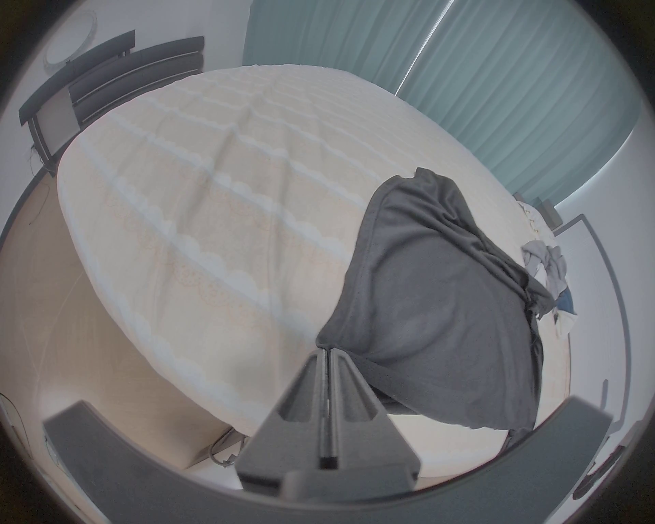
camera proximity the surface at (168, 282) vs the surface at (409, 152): surface at (168, 282)
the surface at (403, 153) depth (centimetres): 32.5
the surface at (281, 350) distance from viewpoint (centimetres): 11.6
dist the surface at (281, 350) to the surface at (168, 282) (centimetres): 10.0
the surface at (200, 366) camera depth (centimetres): 9.4
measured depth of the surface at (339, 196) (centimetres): 19.9
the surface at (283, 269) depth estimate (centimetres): 14.1
